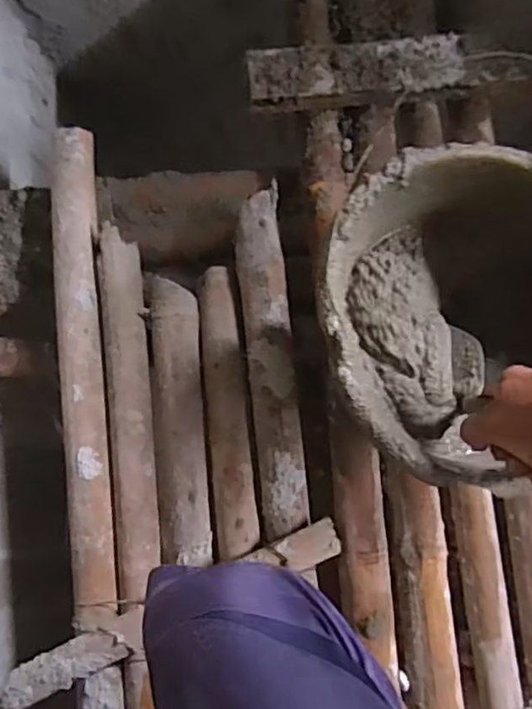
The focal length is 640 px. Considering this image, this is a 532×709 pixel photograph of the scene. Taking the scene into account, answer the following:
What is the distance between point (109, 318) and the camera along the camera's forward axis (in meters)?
0.750

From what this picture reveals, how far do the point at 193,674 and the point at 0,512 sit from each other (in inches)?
19.23

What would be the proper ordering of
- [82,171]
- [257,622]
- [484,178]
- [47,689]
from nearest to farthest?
[257,622] < [484,178] < [47,689] < [82,171]

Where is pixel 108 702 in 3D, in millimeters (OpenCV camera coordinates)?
(-172, 378, 682)

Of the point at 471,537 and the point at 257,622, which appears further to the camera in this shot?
the point at 471,537

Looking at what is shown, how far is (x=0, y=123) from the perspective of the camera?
91.3 centimetres

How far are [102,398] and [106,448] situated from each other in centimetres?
5.8

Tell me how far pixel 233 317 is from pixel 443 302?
0.240m

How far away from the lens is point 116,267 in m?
0.753

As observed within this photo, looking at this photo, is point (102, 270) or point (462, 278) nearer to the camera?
point (462, 278)

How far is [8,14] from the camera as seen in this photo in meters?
0.987

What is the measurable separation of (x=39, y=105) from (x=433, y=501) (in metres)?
0.903

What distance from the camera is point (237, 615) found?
43.0 cm

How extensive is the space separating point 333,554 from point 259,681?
0.291m

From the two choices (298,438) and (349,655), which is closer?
(349,655)

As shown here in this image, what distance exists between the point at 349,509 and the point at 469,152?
37.4 centimetres

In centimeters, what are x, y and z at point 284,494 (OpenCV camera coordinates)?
(2.0, 15.4, 70.0)

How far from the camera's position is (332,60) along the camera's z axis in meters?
0.739

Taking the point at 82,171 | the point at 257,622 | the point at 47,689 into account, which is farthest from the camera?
the point at 82,171

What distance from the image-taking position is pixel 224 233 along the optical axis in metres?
0.819

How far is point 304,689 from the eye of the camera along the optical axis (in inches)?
16.14

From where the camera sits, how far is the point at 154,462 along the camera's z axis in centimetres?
73.3

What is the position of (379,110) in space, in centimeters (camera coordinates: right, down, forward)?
(13.5, -29.0, 77.8)
